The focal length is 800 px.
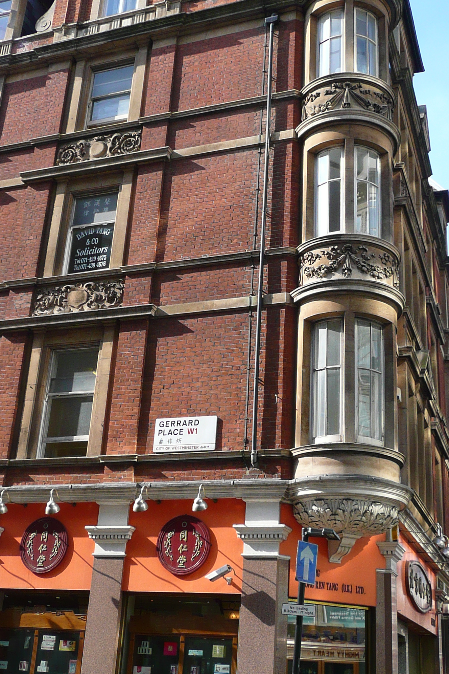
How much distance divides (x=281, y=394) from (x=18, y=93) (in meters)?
11.7

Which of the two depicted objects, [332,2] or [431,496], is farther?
[431,496]

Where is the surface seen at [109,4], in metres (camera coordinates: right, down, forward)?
(-3.14, -9.09, 21.56)

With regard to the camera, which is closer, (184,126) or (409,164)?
(184,126)

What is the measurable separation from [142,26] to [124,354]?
28.5ft

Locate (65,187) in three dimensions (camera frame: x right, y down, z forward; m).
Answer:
(-3.94, -3.72, 19.70)

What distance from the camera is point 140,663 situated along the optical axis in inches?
602

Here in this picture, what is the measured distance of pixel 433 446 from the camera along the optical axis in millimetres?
24907

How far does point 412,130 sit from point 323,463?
13186 mm

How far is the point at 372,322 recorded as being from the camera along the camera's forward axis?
16.2 m

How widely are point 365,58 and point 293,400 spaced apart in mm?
8205

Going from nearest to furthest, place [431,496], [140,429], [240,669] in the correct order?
1. [240,669]
2. [140,429]
3. [431,496]

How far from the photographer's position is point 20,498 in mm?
16997

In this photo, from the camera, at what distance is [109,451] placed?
16776mm

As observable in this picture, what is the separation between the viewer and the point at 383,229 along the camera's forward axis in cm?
1734

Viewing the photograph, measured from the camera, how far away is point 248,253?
1698 cm

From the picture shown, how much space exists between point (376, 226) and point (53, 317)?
7.47 m

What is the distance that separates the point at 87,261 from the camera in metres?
19.0

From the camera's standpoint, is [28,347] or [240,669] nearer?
[240,669]

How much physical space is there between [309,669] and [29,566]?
19.6ft

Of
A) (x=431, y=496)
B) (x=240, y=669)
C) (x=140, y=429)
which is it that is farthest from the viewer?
(x=431, y=496)

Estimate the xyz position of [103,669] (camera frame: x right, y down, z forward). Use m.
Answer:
(-2.24, 6.14, 15.03)

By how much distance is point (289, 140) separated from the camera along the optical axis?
17698 millimetres
